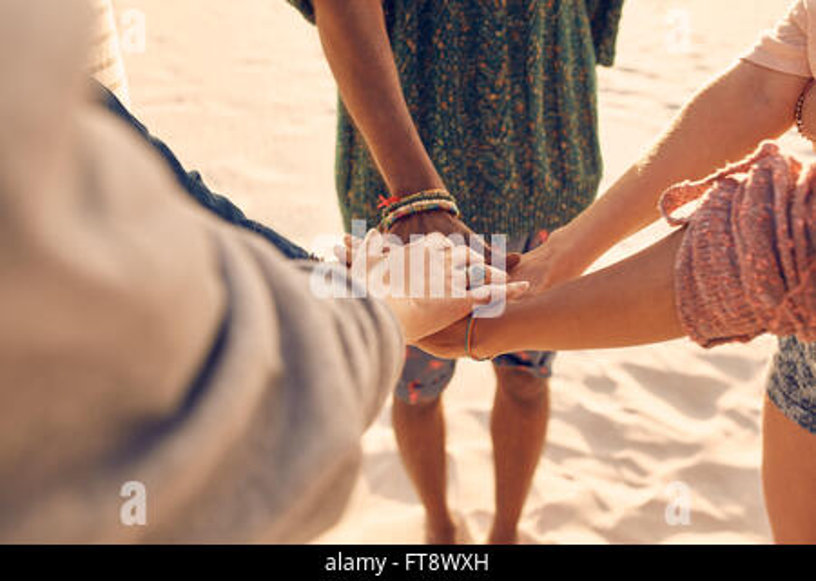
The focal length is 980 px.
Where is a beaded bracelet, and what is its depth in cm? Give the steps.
Location: (417, 211)
Opposite edges: (379, 224), (454, 202)
Apparent size = √((454 − 379)² + (224 − 202)²) = 78 px
Real size ≈ 6.5 cm
Depth = focal length × real size / apparent size = 980 × 6.5 / 78 = 81.7 cm
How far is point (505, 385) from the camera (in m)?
1.015
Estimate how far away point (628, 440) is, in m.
1.203
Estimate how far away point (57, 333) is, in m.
0.423
